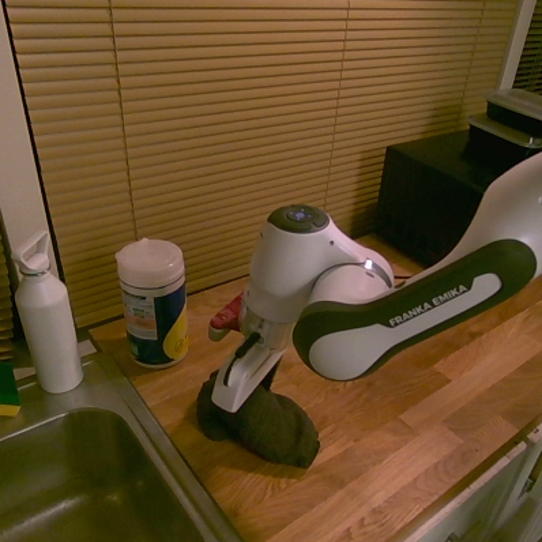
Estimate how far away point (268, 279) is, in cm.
63.5
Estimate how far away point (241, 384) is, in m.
0.670
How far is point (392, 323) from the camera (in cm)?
54.2
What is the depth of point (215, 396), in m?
0.695
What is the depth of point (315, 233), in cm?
60.5
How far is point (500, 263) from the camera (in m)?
0.502
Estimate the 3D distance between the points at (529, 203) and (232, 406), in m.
0.420
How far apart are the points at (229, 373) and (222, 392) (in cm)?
4.3
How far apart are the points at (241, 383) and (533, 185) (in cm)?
39.5
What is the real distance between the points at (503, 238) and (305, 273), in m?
0.222
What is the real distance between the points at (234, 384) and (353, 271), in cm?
20.5
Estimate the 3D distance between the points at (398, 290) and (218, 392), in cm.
28.4
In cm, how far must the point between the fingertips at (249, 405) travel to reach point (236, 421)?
5.2
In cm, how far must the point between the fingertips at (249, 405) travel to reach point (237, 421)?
5.4
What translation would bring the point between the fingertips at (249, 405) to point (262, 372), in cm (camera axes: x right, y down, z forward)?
2.7, -6.7, -10.4
